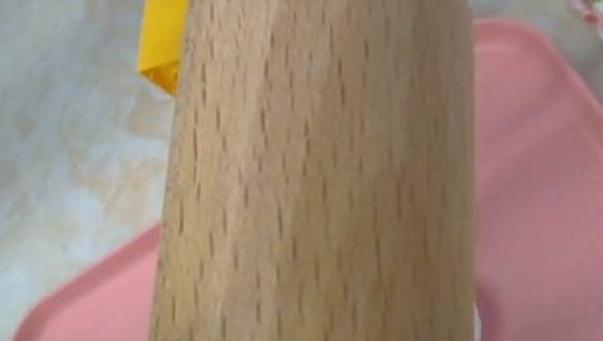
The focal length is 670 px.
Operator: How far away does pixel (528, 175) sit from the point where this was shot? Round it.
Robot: About 27 centimeters.
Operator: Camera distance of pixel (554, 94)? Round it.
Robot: About 27 centimeters.
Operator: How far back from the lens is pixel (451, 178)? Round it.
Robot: About 7 centimeters.
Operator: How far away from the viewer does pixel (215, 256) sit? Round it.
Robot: About 6 centimeters.
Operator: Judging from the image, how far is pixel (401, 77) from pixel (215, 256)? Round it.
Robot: About 3 centimeters.
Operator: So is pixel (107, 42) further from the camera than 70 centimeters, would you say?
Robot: No.
